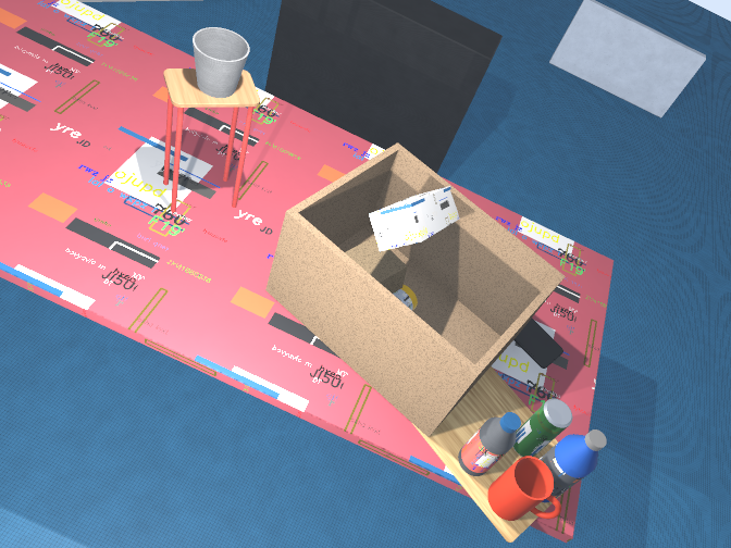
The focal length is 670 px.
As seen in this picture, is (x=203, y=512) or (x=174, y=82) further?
(x=203, y=512)

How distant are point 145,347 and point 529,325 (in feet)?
3.797

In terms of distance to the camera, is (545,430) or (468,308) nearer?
(545,430)

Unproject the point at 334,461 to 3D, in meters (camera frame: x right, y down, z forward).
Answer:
(-0.087, 0.534, 1.916)

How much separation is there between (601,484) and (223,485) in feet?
3.839

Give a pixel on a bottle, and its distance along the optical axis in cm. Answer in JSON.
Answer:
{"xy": [488, 444], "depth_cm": 105.1}

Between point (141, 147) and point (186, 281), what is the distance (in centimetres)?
34.3

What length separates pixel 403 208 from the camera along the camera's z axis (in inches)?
41.28

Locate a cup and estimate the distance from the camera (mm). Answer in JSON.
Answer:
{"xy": [214, 71], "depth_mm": 1081}

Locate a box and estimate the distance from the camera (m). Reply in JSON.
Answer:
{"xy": [413, 219], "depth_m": 1.046}

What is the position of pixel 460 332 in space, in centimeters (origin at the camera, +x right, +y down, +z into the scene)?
(18.8, 11.5, 131.0)

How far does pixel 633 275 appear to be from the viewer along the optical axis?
2.746 m

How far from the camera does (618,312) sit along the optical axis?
101.87 inches

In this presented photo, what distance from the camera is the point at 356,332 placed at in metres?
1.132

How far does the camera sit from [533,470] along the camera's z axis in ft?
3.575

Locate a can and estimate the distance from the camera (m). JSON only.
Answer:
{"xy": [543, 427], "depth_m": 1.098}

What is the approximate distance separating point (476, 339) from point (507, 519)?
350mm

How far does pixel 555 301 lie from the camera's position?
56.54 inches

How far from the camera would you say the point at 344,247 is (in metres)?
1.363

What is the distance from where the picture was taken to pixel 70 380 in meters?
1.867

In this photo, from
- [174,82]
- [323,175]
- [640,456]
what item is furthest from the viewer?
[640,456]
